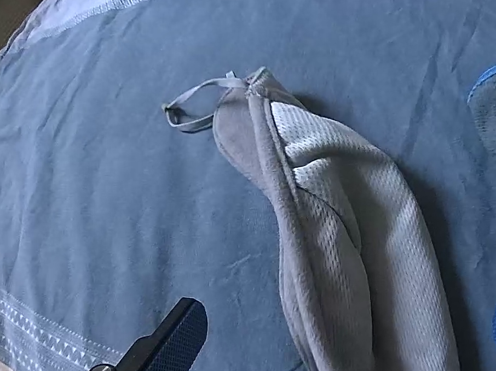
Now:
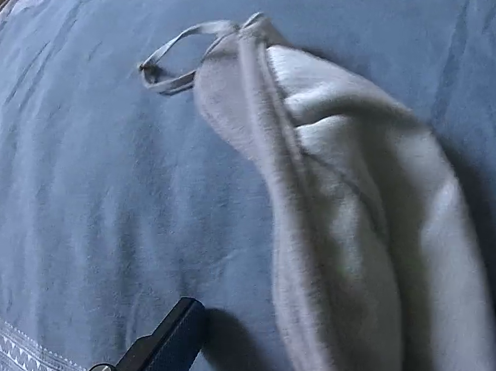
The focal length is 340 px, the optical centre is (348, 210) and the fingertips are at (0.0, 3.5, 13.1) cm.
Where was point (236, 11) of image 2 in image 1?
[245, 56]
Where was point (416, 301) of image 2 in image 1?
[383, 293]
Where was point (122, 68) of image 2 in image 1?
[149, 107]
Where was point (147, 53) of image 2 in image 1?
[171, 94]
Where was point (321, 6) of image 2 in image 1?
[319, 52]
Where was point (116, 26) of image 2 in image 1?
[139, 66]
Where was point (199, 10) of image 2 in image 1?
[212, 55]
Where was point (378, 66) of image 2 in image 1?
[360, 108]
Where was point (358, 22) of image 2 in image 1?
[345, 68]
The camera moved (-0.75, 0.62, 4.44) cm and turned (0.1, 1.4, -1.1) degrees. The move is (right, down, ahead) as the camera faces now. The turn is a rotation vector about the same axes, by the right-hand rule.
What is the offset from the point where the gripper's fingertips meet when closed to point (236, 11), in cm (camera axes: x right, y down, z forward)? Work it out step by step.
Same point in image 1: (245, 56)
Lens distortion: too large to triangulate
Estimated depth ≈ 14.5 cm
Right of the camera ≈ -5.7 cm
Down from the camera ≈ -10.2 cm
From the fingertips = (right, down, depth) - fingertips = (-5.7, -10.2, 14.5) - (0.0, 3.5, 13.1) = (-5.7, -13.7, 1.4) cm
Is that point where the fingertips would close? no
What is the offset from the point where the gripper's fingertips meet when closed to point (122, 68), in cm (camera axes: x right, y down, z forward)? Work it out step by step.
Same point in image 1: (149, 107)
Lens distortion: too large to triangulate
Estimated depth ≈ 14.2 cm
Right of the camera ≈ -12.2 cm
Down from the camera ≈ -7.7 cm
From the fingertips = (right, down, depth) - fingertips = (-12.2, -7.7, 14.2) - (0.0, 3.5, 13.1) = (-12.2, -11.2, 1.1) cm
Is that point where the fingertips would close? no
